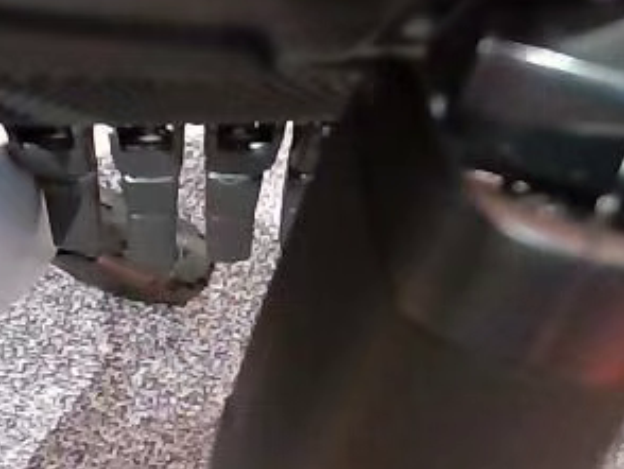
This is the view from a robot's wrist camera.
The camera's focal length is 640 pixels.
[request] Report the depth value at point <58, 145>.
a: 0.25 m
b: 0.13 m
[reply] b: 0.13 m
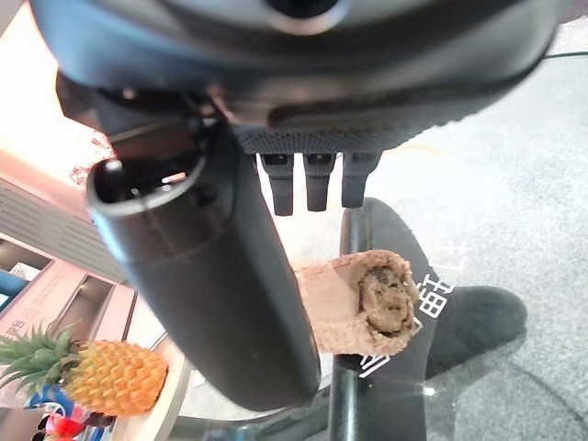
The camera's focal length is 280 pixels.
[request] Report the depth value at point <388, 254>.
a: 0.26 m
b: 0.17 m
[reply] b: 0.17 m
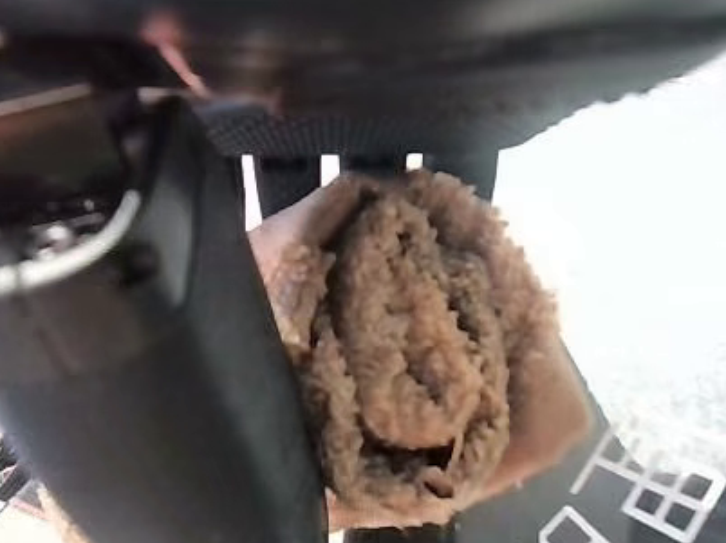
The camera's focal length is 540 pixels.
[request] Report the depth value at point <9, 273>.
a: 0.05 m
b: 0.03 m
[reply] a: 0.05 m
